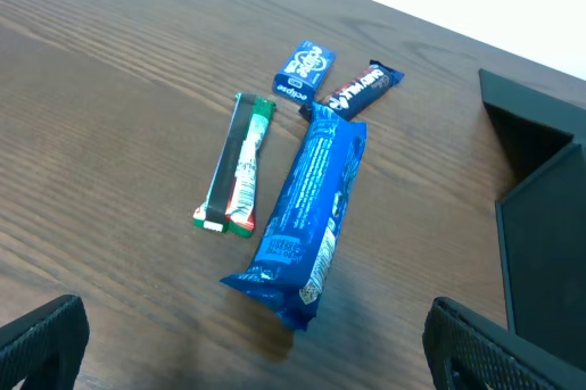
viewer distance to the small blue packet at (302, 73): 34 centimeters
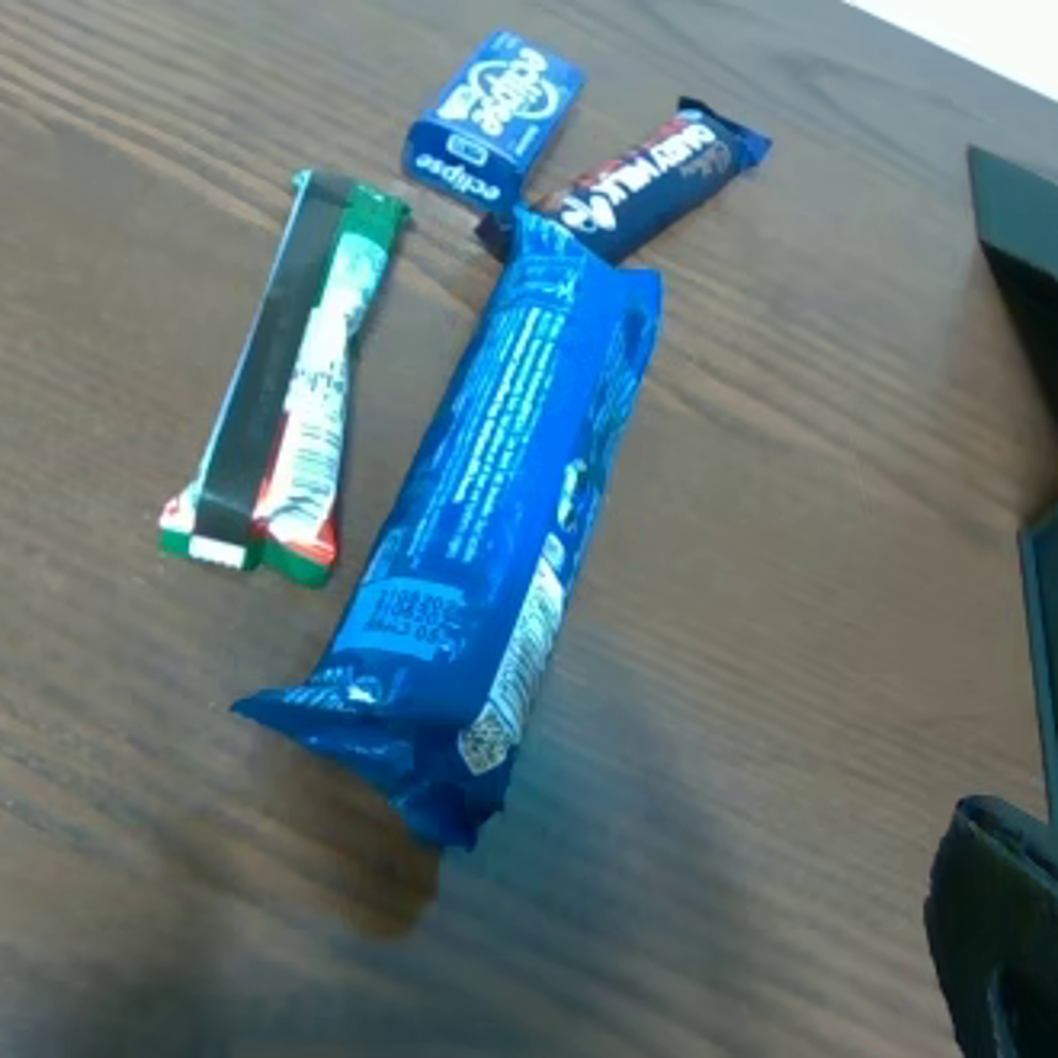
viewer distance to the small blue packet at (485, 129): 33 centimeters
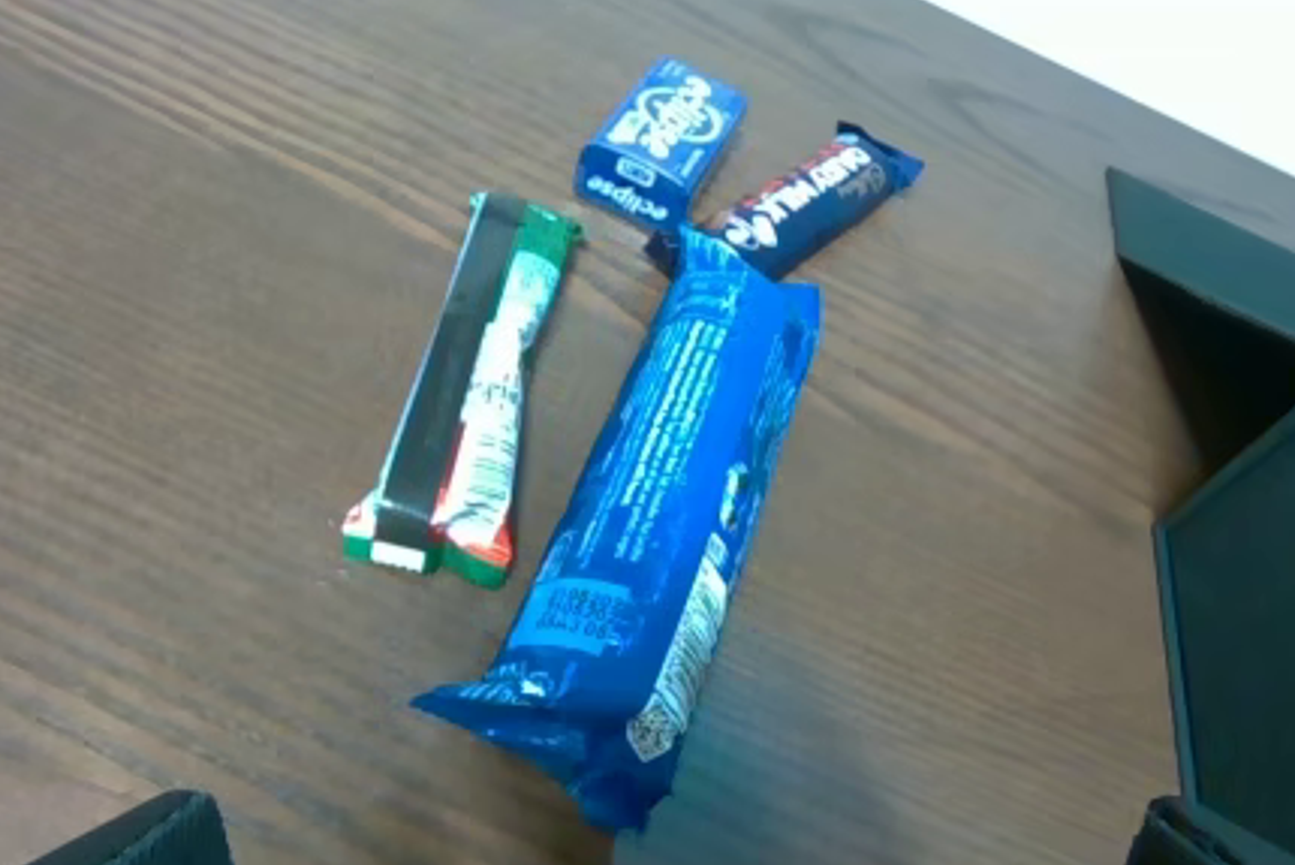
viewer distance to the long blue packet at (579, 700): 19 centimeters
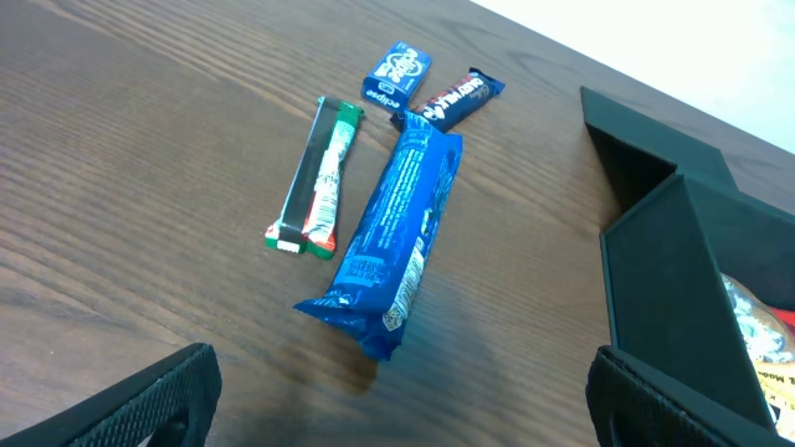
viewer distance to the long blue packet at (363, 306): 19 centimeters
